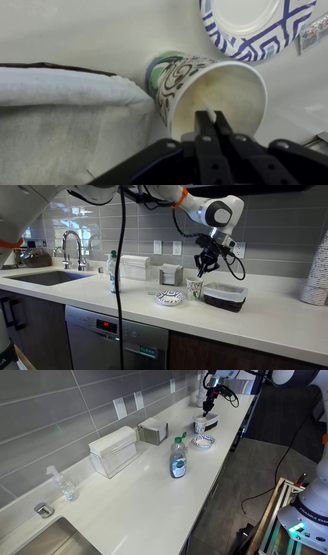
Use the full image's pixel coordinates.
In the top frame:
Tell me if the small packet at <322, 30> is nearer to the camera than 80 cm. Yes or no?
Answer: yes
